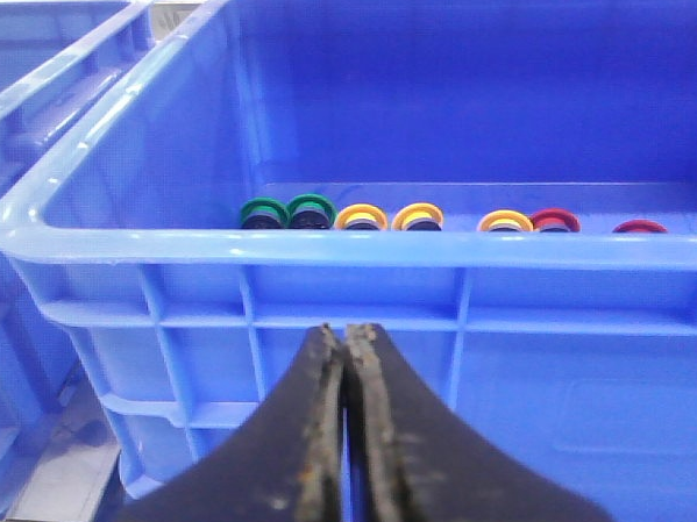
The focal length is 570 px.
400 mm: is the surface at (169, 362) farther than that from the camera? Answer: Nope
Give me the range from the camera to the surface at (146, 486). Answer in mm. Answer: It's 239 mm away.
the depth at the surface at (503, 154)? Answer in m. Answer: I'd estimate 0.469 m.
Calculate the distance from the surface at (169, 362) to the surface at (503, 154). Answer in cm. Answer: About 36.0 cm apart.
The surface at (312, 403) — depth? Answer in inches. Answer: 3.3 in.
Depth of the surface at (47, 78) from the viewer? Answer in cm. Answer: Looks like 27.8 cm.
